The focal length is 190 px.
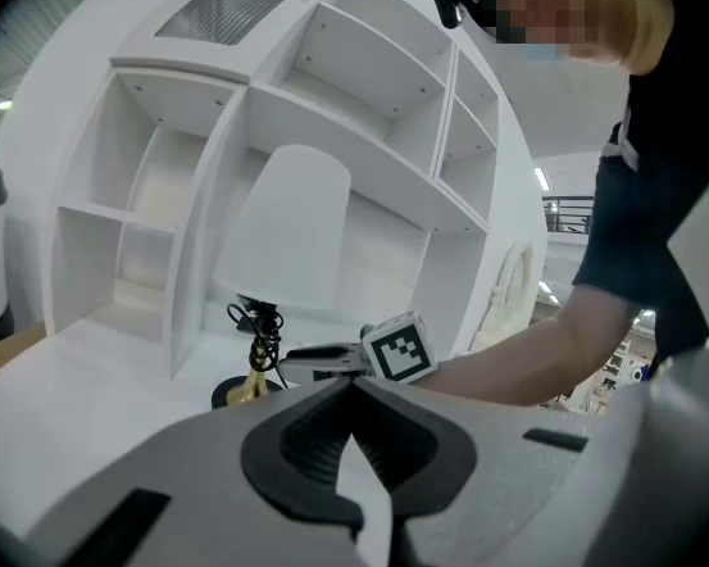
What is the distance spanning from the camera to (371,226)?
618mm

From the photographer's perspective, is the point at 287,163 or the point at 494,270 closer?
the point at 287,163

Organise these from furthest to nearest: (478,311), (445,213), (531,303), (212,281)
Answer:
(531,303) → (478,311) → (445,213) → (212,281)

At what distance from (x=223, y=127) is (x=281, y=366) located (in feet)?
1.163

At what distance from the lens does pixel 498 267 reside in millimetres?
1079

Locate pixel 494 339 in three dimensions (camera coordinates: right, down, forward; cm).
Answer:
(96.1, 38.1, 113.2)

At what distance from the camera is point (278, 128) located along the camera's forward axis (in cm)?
32.2

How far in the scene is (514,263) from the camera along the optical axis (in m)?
1.088

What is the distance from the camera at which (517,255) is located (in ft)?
3.605

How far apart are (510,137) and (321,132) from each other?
157.9 centimetres

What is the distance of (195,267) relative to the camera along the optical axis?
0.298 m

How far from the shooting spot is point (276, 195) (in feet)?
0.591

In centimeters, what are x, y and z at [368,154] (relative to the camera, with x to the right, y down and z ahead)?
(2.9, -26.5, 35.5)

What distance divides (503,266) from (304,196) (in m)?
1.396

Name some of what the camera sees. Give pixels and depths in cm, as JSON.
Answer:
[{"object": "lamp", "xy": [286, 223], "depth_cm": 18.2}]

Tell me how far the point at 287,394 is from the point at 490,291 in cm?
133.8

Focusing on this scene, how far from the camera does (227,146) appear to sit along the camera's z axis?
25.4 cm

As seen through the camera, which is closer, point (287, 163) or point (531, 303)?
point (287, 163)
